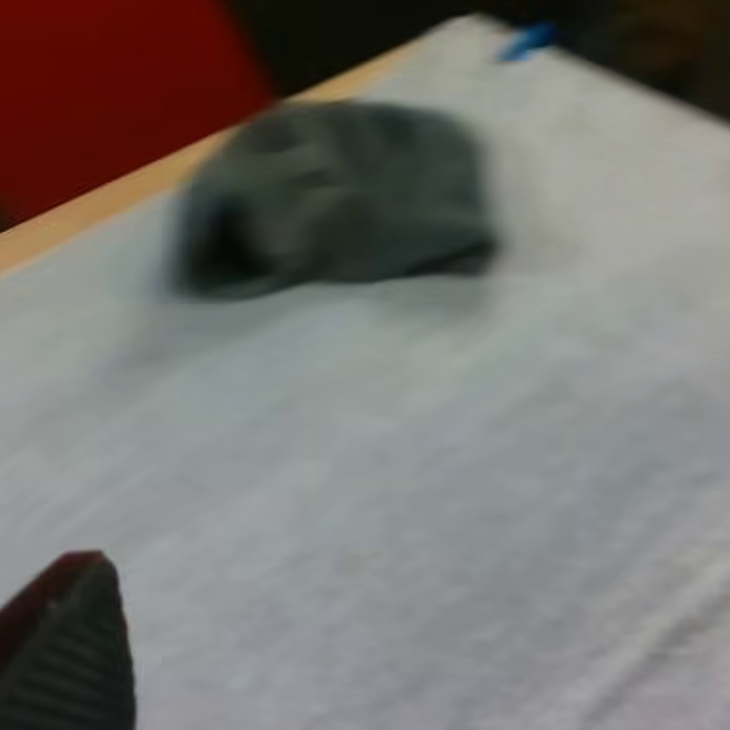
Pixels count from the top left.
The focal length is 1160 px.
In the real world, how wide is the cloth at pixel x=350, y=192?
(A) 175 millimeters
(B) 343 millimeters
(A)
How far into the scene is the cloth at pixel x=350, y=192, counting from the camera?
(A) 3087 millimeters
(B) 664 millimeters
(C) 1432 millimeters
(B)
